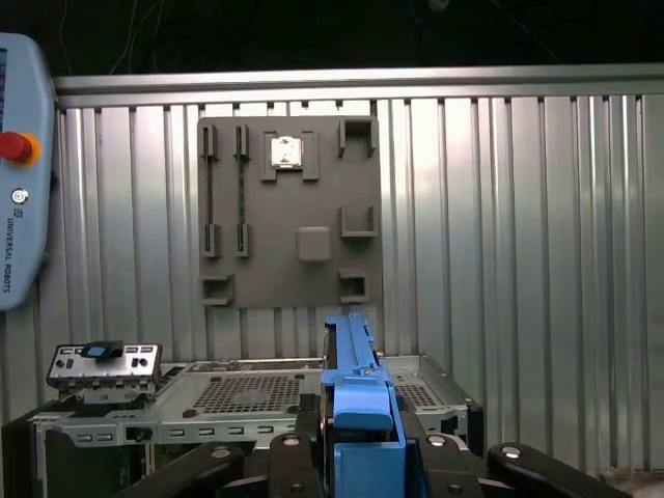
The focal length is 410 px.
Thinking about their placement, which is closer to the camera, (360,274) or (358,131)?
(360,274)

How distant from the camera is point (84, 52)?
1.305 meters

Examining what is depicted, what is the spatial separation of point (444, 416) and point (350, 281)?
0.183m

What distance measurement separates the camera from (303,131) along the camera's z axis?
0.457 meters

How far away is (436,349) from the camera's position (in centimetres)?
48.2

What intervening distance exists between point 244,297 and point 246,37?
1.137 meters

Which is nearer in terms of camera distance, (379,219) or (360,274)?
(360,274)

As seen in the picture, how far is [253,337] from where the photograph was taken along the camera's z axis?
1.558 ft

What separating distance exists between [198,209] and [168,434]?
0.244 m

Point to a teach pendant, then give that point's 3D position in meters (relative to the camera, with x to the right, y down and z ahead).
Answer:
(21, 167), at (-0.331, -0.093, 0.432)

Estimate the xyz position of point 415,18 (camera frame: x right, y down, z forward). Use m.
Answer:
(0.270, -0.764, 1.316)

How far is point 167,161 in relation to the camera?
1.552ft

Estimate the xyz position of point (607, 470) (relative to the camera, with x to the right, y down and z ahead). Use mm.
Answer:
(331, 260, 487)

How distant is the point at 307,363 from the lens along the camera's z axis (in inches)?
17.60

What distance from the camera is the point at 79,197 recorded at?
47.0 cm

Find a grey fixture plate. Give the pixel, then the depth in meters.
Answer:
[291, 213], 0.467 meters

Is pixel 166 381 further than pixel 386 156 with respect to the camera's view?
No

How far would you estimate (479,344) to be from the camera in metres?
0.484

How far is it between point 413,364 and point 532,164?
275 millimetres
